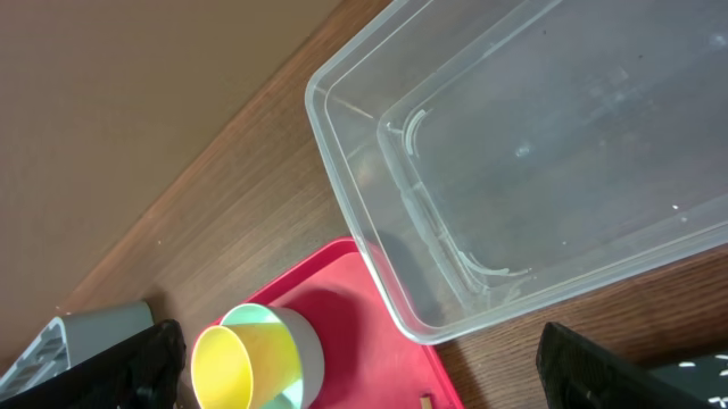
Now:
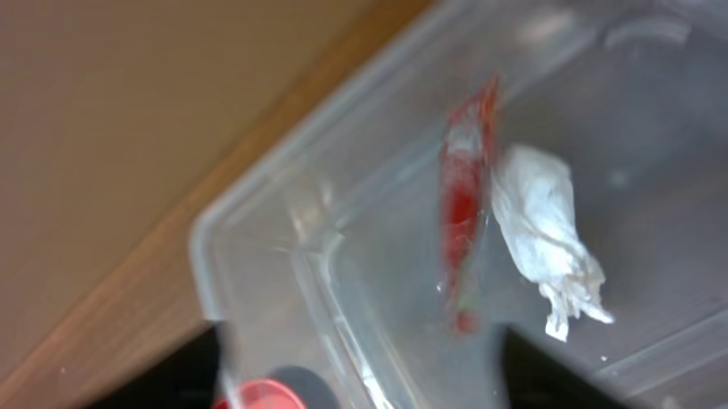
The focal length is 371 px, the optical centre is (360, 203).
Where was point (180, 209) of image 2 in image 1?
[260, 98]
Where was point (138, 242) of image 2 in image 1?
[221, 130]
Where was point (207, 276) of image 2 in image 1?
[320, 126]
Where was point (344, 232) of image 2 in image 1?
[425, 108]
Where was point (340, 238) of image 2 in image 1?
[422, 113]
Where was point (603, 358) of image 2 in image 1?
[673, 209]
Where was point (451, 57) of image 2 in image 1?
out of view
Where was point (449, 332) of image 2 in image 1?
[525, 193]
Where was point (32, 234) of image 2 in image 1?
[139, 112]
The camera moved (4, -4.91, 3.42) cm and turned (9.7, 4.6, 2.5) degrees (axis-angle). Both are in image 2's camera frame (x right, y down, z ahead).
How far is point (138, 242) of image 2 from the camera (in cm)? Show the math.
In image 1: (221, 130)
Lens distortion: small
Without the rotation = (221, 130) rotated by (-9.7, -4.6, -2.5) degrees = (187, 199)
Shift in x = 187 - 138 = 49 px
Pixels from centre = 187 - 360 = -173 px
Depth = (focal length × move right - pixels from centre × move ahead) / shift = (371 × 4 - (-173) × 3.42) / 49 = (1484 - (-591.66)) / 49 = 2075.66 / 49 = 42.4 cm
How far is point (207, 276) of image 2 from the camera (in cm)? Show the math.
In image 1: (320, 126)
Lens distortion: small
Without the rotation = (320, 126) rotated by (-9.7, -4.6, -2.5) degrees = (289, 192)
Shift in y = 192 - 276 = -84 px
Pixels from centre = 192 - 203 = -11 px
Depth = (focal length × move down - pixels from centre × move ahead) / shift = (371 × (-4.91) - (-11) × 3.42) / (-84) = (-1821.61 - (-37.62)) / (-84) = -1783.99 / (-84) = 21.2 cm
